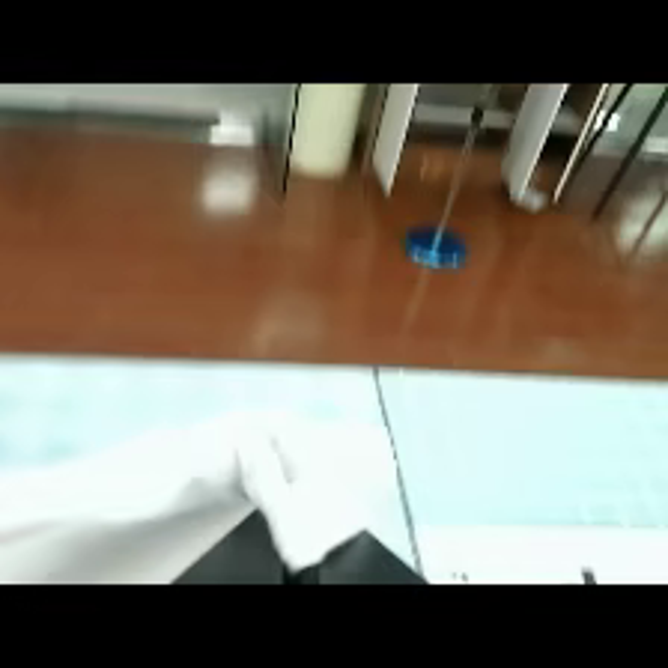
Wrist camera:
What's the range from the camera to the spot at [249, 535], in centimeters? About 15.7 centimeters
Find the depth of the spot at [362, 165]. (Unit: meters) About 1.095 meters
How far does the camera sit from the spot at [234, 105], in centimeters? About 107.0 centimeters
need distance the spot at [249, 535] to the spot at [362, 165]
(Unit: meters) About 1.015 meters
